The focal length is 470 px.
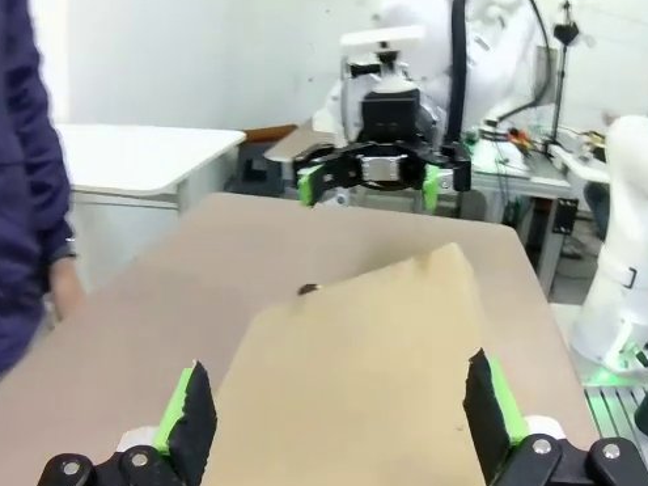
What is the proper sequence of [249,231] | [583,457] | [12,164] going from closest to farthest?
[583,457] < [12,164] < [249,231]

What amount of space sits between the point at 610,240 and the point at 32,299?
829 millimetres

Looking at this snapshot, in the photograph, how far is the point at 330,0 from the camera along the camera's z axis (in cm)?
288.8

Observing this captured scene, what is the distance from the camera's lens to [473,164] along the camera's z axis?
1714 mm

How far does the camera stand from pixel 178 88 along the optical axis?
2608 millimetres

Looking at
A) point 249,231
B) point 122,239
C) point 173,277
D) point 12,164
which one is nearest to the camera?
point 12,164

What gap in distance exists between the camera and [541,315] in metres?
0.576

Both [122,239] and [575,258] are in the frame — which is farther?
[575,258]

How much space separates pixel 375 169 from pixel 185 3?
8.582ft

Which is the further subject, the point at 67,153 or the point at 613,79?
the point at 613,79

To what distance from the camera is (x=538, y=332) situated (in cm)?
54.4

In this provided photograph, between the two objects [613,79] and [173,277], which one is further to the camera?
[613,79]

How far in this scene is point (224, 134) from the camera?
135.2 centimetres

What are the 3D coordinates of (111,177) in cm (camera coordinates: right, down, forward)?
(-47.4, -14.5, 98.1)

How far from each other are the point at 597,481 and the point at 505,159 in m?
1.768

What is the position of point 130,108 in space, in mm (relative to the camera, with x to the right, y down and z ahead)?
(-958, -665, 2149)

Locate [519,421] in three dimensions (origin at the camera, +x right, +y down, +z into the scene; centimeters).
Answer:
(4.9, 4.5, 10.6)

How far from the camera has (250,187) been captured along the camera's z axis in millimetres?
2933

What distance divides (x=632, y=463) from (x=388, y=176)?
0.344m

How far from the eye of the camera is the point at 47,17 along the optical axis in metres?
1.399

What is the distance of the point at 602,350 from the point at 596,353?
13mm

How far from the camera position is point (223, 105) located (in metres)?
3.241

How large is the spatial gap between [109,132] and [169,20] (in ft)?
4.364
